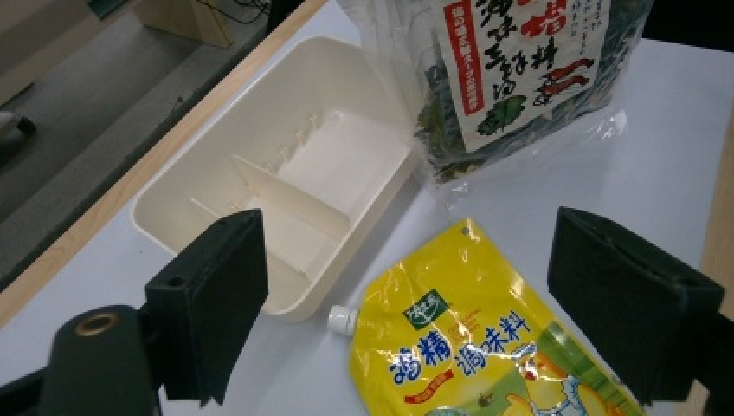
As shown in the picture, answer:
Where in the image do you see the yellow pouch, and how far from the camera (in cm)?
(471, 352), 26.4 cm

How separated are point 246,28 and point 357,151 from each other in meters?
1.536

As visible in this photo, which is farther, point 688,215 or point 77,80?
point 77,80

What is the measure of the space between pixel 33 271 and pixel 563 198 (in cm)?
53.1

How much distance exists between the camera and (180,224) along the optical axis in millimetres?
308

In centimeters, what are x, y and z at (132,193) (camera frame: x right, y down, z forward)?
(-26.5, -1.6, 42.3)

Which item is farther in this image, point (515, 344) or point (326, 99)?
point (326, 99)

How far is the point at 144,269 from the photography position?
13.81 inches

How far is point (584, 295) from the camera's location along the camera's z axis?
0.080 meters

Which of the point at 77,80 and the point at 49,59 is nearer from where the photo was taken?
the point at 49,59

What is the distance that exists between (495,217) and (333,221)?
0.142 meters

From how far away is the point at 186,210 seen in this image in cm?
31.0

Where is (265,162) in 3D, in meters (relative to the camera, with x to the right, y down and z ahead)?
(-0.098, -0.044, 0.368)

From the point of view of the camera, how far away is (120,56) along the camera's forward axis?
66.01 inches

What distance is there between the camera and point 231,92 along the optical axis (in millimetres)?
500

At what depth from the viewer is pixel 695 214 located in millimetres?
301

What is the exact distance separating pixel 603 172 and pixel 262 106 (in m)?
0.312

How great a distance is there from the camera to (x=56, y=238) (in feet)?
3.876
